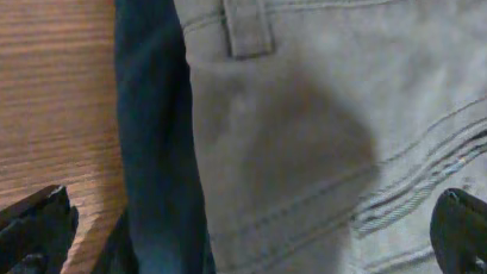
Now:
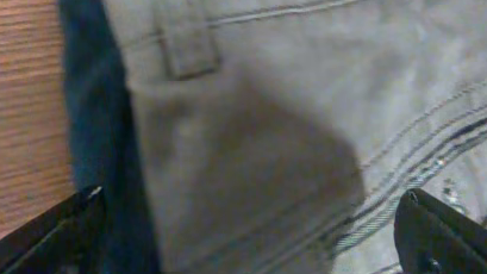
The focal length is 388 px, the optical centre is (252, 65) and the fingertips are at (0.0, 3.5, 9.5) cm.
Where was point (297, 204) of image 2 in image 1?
[333, 185]
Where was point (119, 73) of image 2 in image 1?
[175, 49]
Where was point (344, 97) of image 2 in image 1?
[381, 90]
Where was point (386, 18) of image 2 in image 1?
[423, 19]
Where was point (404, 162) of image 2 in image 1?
[428, 157]
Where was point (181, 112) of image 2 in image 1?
[237, 90]
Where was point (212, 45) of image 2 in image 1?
[269, 30]
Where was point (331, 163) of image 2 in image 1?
[365, 151]
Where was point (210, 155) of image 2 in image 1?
[259, 132]
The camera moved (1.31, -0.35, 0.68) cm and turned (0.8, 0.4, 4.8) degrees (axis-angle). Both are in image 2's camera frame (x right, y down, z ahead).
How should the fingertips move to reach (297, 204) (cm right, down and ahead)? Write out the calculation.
Same point in image 1: (333, 185)
Lens distortion: small
Corrected for the turn = (333, 185) rotated by (-0.8, -0.4, -4.8) degrees = (341, 184)
Parallax in x = 341 − 297 = 44 px
Pixels from centre = 341 − 252 = 89 px
Depth = (focal length × move right − pixels from centre × move ahead) ÷ parallax = (388 × 1.31 − 89 × 0.68) ÷ 44 = (508.28 − 60.52) ÷ 44 = 447.76 ÷ 44 = 10.2 cm
Right of the camera = (x − centre x) × depth ÷ focal length = (297 − 252) × 10.2 ÷ 388 = 1.2 cm
Down from the camera = (y − centre y) × depth ÷ focal length = (204 − 65) × 10.2 ÷ 388 = 3.7 cm
Offset = (right, down, depth) − fingertips = (1.2, 3.7, 10.2) − (0.0, 3.5, 9.5) = (1.2, 0.2, 0.7) cm
Between the fingers? maybe
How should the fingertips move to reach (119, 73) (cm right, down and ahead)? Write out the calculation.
Same point in image 1: (175, 49)
Lens distortion: small
Corrected for the turn = (175, 49) rotated by (-0.8, -0.4, -4.8) degrees = (171, 61)
Parallax in x = 171 − 119 = 52 px
Pixels from centre = 171 − 252 = -81 px
Depth = (focal length × move right − pixels from centre × move ahead) ÷ parallax = (388 × 1.31 − (-81) × 0.68) ÷ 52 = (508.28 − (-55.08)) ÷ 52 = 563.36 ÷ 52 = 10.8 cm
Right of the camera = (x − centre x) × depth ÷ focal length = (119 − 252) × 10.8 ÷ 388 = -3.7 cm
Down from the camera = (y − centre y) × depth ÷ focal length = (73 − 65) × 10.8 ÷ 388 = 0.2 cm
Offset = (right, down, depth) − fingertips = (-3.7, 0.2, 10.8) − (0.0, 3.5, 9.5) = (-3.7, -3.3, 1.3) cm
Between the fingers? no
